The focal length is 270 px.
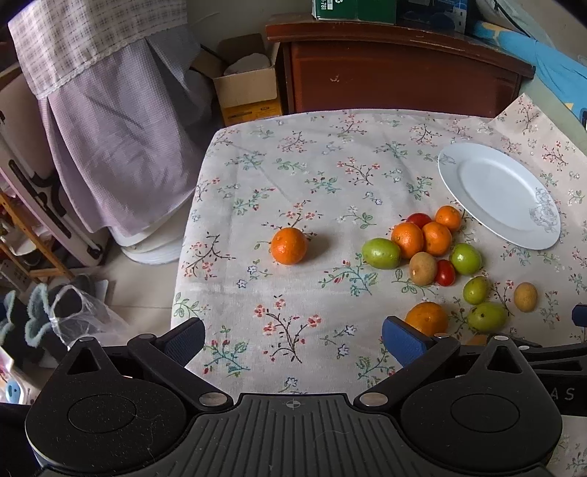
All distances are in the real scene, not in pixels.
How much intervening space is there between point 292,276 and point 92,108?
0.467 meters

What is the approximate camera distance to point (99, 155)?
410 mm

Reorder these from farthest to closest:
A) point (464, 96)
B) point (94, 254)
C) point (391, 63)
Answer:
point (94, 254) → point (464, 96) → point (391, 63)

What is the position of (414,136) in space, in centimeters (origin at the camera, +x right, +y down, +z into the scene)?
(18.7, -18.2, 37.0)

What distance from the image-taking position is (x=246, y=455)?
0.043m

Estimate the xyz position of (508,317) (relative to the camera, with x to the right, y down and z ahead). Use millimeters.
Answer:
(202, 60, 195)

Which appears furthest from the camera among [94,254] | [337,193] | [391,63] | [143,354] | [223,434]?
[94,254]

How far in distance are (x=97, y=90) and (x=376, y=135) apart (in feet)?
1.592

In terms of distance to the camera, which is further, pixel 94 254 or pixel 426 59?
pixel 94 254

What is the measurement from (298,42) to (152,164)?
1.185ft

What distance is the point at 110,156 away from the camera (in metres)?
0.425

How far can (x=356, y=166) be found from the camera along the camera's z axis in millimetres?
333

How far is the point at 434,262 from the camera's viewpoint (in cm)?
21.7

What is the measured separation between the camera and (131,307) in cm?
60.3

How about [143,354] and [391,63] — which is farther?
[391,63]

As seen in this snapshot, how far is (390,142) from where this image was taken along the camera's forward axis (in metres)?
0.364

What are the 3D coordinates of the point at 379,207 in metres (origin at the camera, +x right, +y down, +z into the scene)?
(0.094, -0.051, 0.288)

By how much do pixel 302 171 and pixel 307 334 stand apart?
0.207m

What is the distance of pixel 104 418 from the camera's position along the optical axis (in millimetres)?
44

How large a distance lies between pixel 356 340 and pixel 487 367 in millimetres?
141

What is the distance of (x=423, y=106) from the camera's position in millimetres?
395

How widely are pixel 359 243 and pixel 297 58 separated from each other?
0.294 metres

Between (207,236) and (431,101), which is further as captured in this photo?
(431,101)
